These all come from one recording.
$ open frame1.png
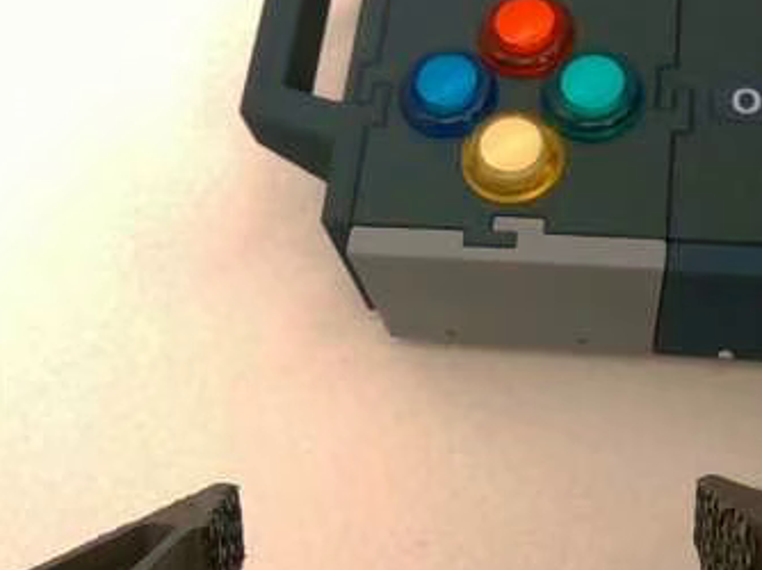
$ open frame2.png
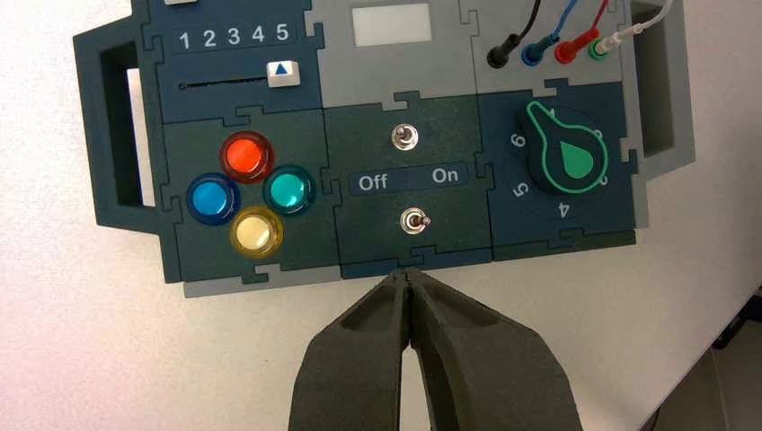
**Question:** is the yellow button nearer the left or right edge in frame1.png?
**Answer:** Right.

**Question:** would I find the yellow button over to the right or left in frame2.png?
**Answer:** Left.

